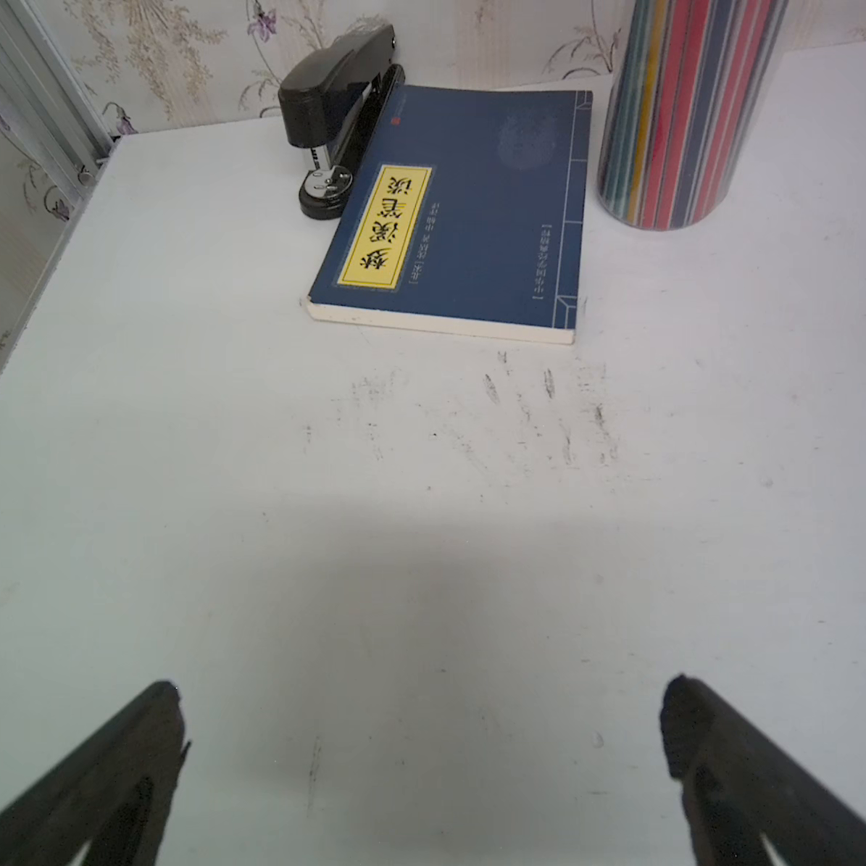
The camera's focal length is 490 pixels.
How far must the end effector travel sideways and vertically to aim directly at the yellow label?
1 in left; 2 in up
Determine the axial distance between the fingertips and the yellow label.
8 in
